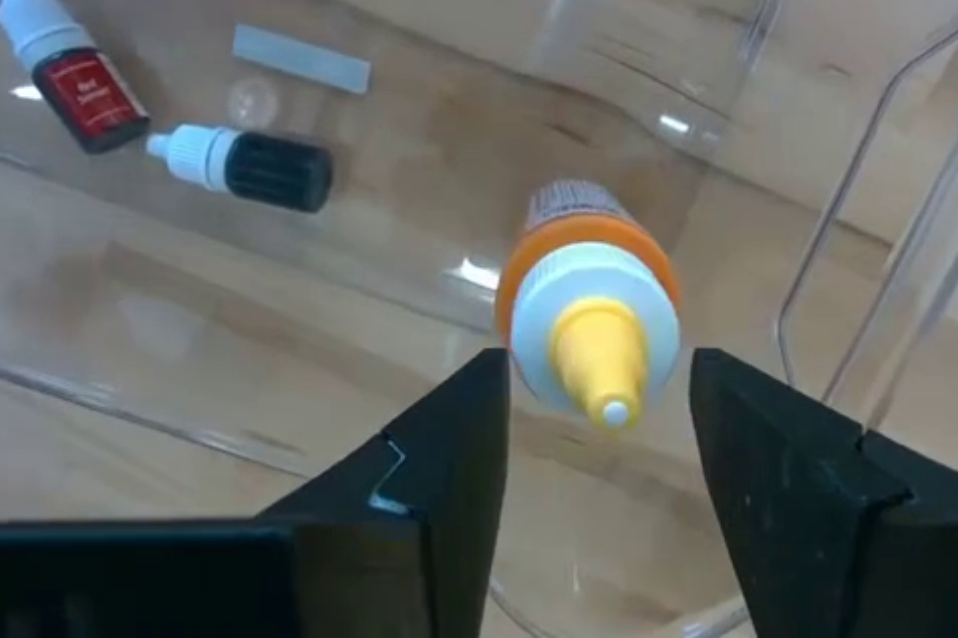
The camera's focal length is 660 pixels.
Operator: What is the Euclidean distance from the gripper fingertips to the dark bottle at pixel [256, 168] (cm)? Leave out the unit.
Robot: 12.1
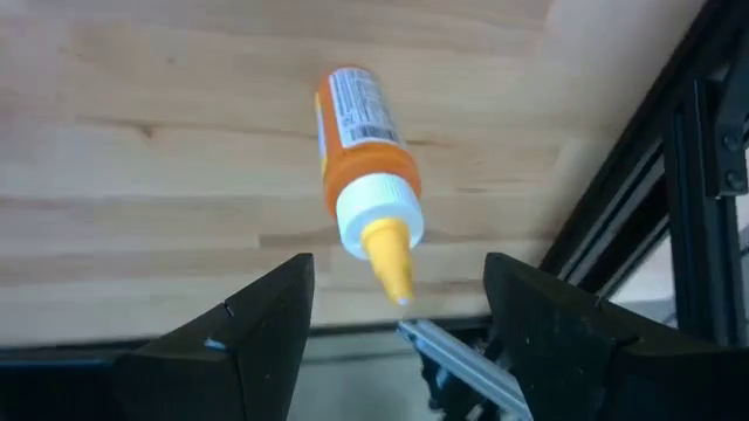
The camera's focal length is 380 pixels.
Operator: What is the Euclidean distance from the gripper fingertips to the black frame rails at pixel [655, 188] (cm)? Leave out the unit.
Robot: 23.4
